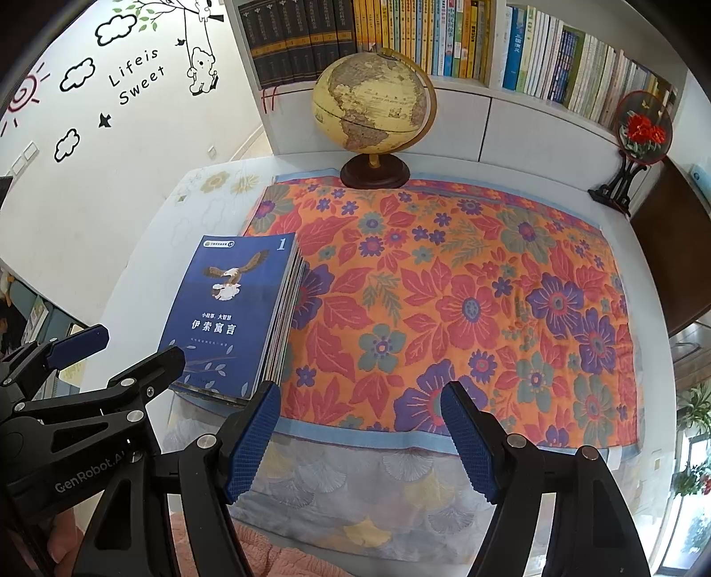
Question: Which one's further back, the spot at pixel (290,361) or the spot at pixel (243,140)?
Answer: The spot at pixel (243,140) lies farther out.

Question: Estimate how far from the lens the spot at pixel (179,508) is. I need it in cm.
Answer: The depth is 25.8 cm.

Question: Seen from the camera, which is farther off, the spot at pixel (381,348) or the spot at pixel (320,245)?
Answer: The spot at pixel (320,245).

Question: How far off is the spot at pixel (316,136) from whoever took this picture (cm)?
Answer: I'd say 54.1 cm.

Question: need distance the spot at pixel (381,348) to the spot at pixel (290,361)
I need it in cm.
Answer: That's roughly 11.9 cm.

